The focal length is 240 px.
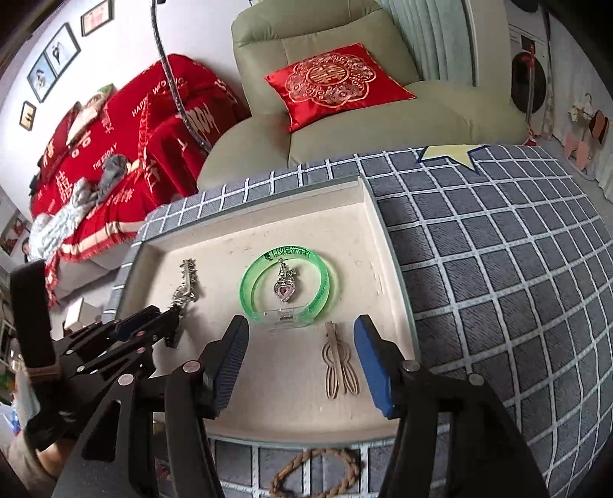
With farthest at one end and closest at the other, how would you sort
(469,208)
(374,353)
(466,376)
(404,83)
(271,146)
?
1. (404,83)
2. (271,146)
3. (469,208)
4. (466,376)
5. (374,353)

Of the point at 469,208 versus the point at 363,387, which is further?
the point at 469,208

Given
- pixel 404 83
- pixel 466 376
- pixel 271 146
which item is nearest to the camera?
pixel 466 376

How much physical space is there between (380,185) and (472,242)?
0.392 ft

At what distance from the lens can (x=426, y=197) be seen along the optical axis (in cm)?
21.5

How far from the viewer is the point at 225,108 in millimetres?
1004

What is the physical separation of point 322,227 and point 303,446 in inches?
7.40

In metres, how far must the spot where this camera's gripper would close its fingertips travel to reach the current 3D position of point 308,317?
0.042

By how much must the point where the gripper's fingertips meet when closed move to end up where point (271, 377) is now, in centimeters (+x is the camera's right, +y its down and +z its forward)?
(-2.3, 5.0, 3.2)

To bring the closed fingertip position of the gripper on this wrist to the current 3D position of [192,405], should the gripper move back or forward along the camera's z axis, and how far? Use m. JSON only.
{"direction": "back", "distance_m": 0.072}

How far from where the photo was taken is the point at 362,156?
28.6 cm

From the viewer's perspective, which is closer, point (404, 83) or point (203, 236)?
point (203, 236)

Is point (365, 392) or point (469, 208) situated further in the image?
point (469, 208)

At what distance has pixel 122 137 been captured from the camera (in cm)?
101.3

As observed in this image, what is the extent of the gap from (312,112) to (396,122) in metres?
0.256

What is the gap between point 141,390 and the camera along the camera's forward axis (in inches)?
2.46

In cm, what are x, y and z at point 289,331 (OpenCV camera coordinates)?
(-0.8, 5.5, 17.8)

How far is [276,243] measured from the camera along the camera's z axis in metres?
0.235

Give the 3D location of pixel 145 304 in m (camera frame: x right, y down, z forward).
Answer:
(-0.195, 0.054, 0.247)

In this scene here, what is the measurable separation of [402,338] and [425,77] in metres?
1.191

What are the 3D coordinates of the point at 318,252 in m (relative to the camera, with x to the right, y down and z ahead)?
(0.017, -0.009, 0.213)

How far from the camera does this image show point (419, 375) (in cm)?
7.0

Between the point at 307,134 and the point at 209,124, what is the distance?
1.886ft

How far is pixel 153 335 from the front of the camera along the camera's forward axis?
0.539ft

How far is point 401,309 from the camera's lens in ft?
0.468

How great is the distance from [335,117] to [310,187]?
50.4 centimetres

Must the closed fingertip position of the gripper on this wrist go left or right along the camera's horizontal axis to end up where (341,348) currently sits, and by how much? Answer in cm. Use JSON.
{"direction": "right", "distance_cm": 2.9}
